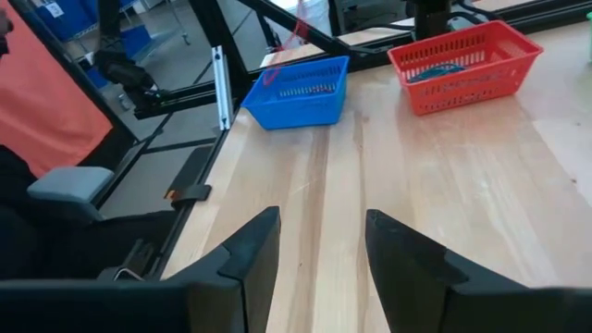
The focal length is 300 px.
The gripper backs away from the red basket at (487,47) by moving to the left.
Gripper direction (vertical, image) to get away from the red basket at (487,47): down.
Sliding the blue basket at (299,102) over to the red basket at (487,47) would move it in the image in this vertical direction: up.
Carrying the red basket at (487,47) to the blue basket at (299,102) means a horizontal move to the left in the frame.
